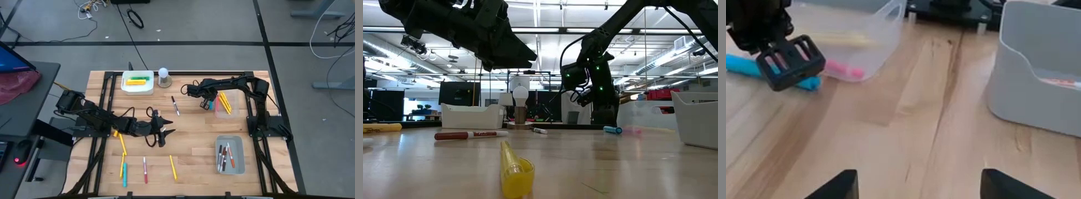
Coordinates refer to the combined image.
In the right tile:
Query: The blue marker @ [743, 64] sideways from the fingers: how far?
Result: left: 178 mm
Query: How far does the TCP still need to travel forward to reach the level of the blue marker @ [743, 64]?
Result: approximately 295 mm
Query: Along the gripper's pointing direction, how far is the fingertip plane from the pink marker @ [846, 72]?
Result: approximately 297 mm
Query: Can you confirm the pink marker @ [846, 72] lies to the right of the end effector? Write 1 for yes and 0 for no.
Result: 0
